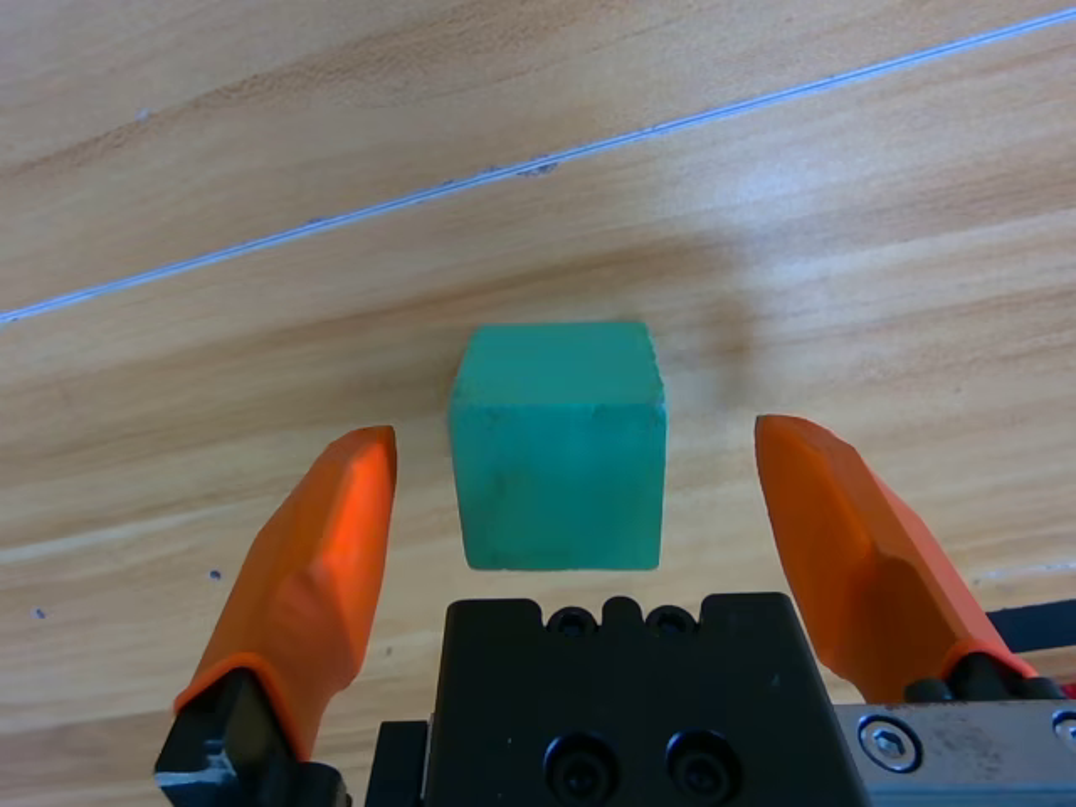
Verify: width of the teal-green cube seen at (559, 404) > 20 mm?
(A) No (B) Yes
B

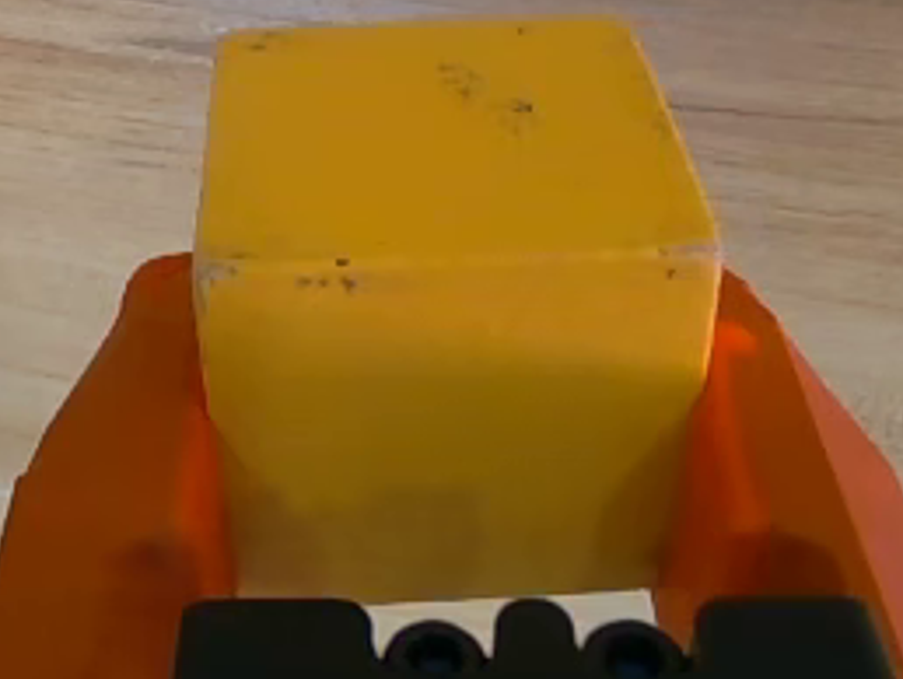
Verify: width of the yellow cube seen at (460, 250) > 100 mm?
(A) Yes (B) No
B

